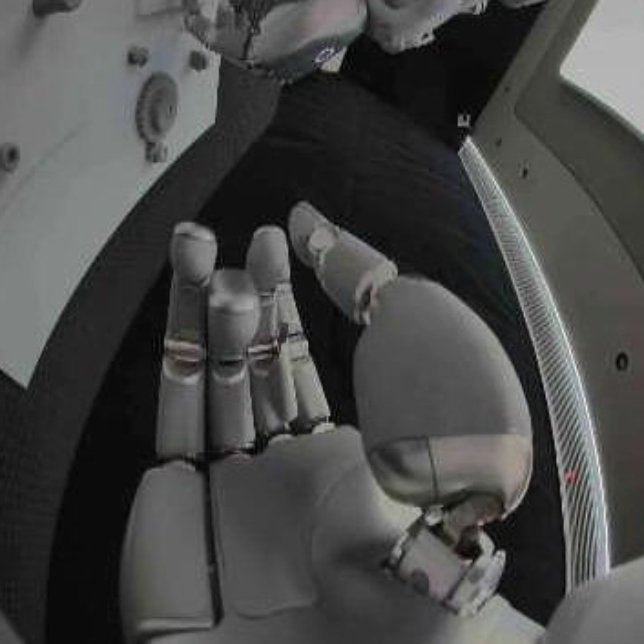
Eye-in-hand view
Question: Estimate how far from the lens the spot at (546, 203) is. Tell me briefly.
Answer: 1.006 meters.

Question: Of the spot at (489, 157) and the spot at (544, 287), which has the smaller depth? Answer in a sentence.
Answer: The nearer one is the spot at (544, 287).

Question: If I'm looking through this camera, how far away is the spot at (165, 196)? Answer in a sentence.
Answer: That's 0.279 meters.

